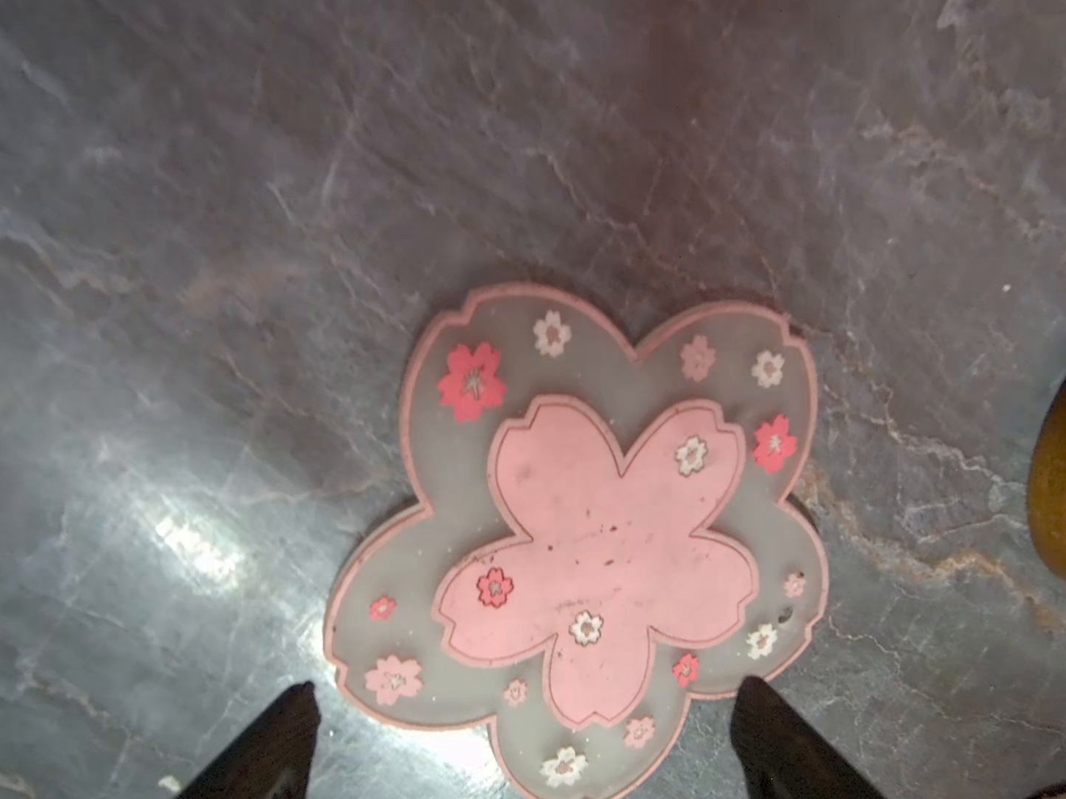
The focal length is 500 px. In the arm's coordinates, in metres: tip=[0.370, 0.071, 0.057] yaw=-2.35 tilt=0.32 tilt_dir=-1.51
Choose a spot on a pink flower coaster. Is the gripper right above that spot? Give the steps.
Pink flower coaster: at (577, 545)
Going straight down, the gripper lands at: (484, 579)
Offset right in the picture ≈ 0.028 m
Offset up in the picture ≈ 0.006 m
Picture right, in the arm's axes = (cos(yaw), sin(yaw)) = (cos(-2.35), sin(-2.35)) = (-0.703, -0.711)
Picture up, in the arm's axes = (-sin(yaw), cos(yaw)) = (0.711, -0.703)
Move = offset right * picture right + offset up * picture up = 0.028 * (-0.703, -0.711) + 0.006 * (0.711, -0.703) = (-0.015, -0.024) m
Goal = tip + move = (0.370, 0.071) + (-0.015, -0.024) = (0.355, 0.047) m
Distance to move = sqrt((-0.015)^2 + (-0.024)^2) = 0.028 m
Lined up (within 0.02 m)? 0.028 >= 0.02, so no
